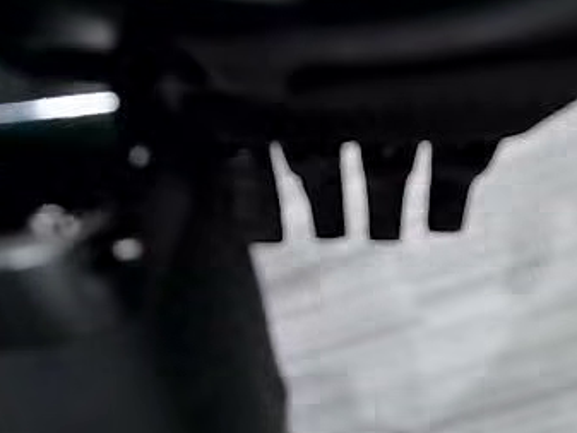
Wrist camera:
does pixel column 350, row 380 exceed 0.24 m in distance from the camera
Yes
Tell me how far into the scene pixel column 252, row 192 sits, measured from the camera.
Roughly 0.110 m
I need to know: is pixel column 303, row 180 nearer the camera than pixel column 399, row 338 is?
Yes
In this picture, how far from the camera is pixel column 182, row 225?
Roughly 0.063 m
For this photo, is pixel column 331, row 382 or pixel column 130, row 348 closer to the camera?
Pixel column 130, row 348
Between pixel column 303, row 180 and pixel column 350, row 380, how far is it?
Roughly 0.497 m
